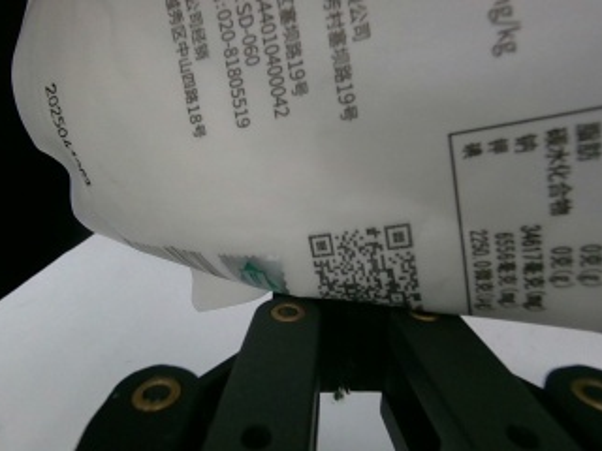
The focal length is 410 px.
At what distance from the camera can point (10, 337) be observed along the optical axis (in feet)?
0.983

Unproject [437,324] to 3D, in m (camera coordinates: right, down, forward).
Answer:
(0.024, 0.018, 0.073)

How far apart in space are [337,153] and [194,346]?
0.184 metres

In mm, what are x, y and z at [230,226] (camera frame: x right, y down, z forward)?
(-14, 0, 82)

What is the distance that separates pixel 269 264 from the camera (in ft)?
0.271

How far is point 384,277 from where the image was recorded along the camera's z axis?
75 mm

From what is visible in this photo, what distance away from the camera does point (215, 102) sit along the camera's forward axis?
0.073m

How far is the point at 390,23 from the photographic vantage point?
6.0 cm

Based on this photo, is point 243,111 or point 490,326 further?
point 490,326

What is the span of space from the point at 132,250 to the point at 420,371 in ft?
1.024

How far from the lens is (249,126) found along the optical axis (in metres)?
0.073

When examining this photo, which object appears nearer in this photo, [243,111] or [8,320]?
[243,111]

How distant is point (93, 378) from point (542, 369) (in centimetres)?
22.7

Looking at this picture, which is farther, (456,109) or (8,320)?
(8,320)

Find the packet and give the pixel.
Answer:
(371, 141)

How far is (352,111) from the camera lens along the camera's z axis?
0.066 m

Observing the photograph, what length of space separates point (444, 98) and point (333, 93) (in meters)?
0.017

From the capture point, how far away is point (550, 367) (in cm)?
14.9
